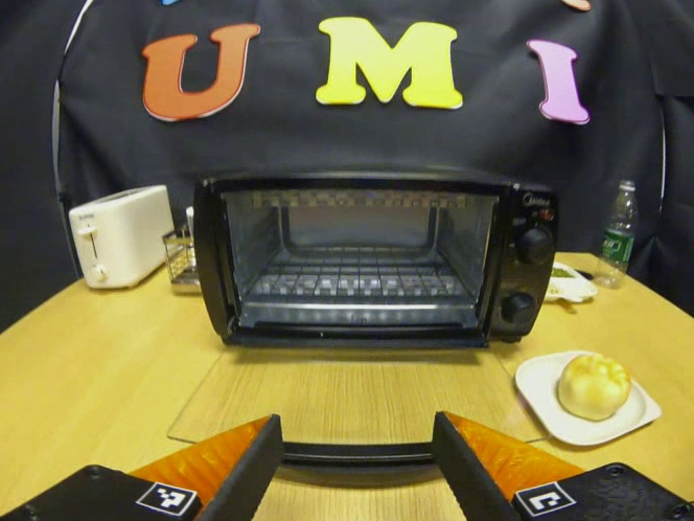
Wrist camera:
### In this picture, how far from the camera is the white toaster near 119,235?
16.3 in

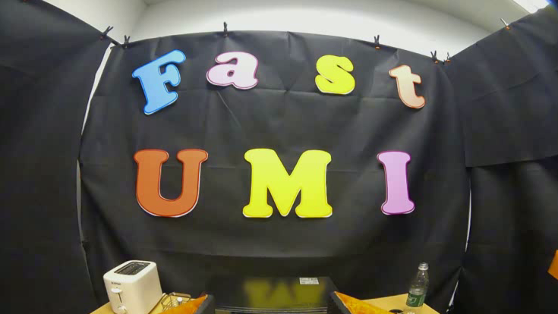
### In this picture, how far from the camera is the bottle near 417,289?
18.8 in

